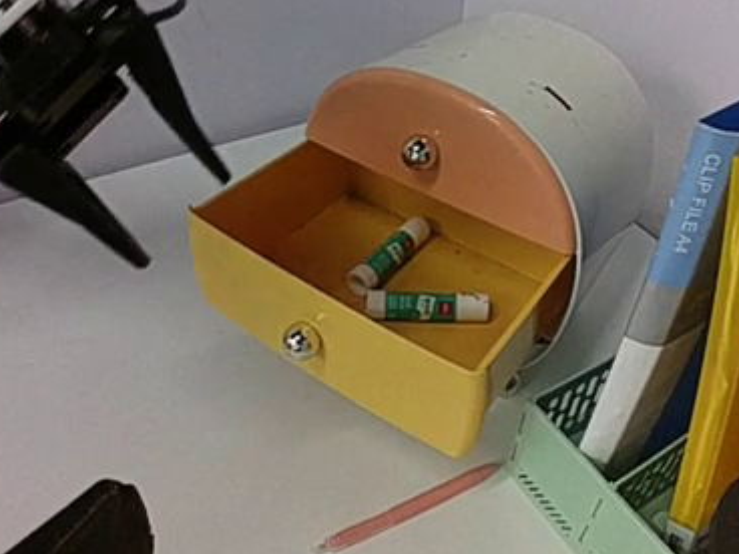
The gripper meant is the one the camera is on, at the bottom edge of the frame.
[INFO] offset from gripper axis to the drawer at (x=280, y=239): Left: 11.5cm; down: 18.5cm.
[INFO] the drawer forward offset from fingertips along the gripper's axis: 38.2cm.
